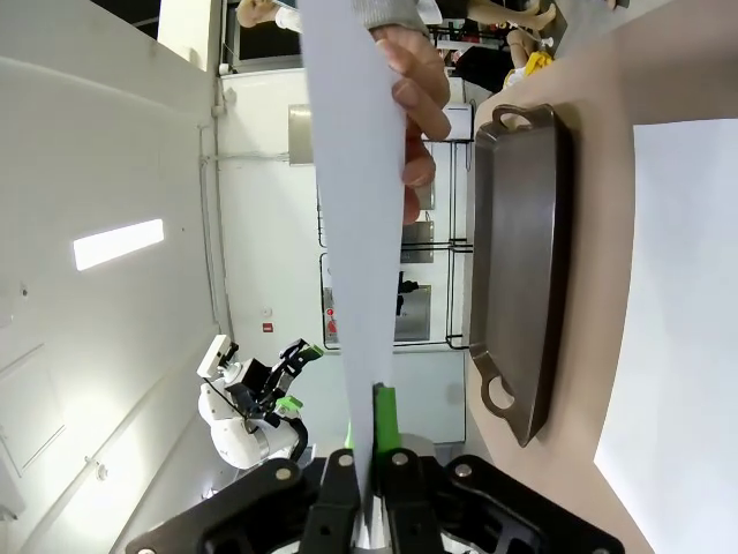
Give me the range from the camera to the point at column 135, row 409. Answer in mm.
2539 mm
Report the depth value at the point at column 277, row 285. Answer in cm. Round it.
438 cm
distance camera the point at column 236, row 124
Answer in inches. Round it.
154 in
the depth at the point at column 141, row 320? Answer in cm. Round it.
274 cm
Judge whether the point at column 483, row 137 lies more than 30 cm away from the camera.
Yes
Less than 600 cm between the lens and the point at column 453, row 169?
Yes
